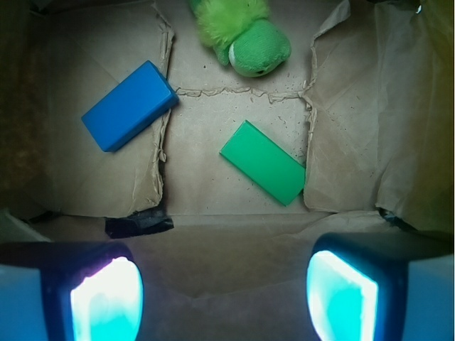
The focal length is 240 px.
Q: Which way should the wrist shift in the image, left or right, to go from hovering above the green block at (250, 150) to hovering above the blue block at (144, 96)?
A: left
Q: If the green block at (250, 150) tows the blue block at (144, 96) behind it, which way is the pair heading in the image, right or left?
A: right
